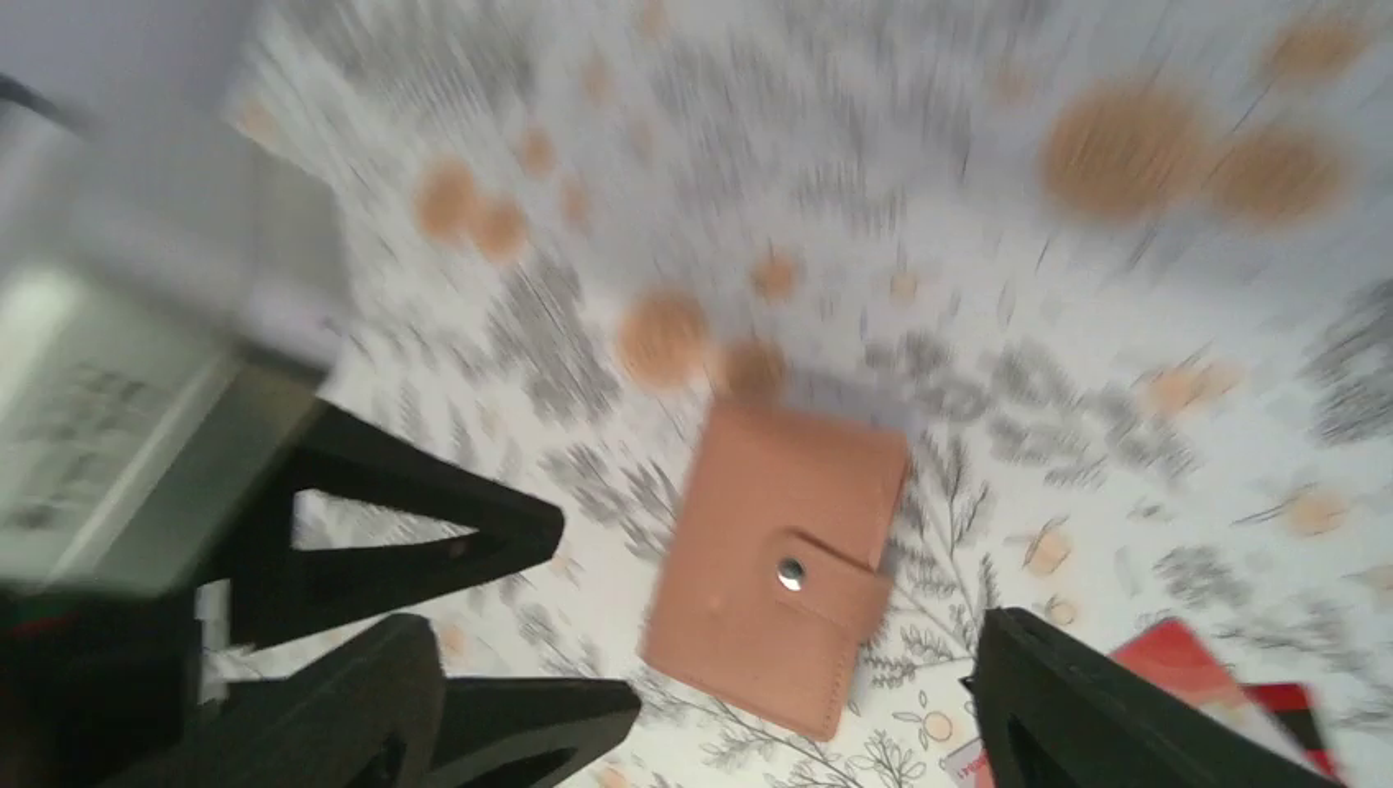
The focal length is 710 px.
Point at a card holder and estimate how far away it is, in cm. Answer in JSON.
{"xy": [771, 595], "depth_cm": 23.9}
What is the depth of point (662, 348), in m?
0.29
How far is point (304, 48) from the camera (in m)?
0.41
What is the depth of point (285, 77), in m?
0.42
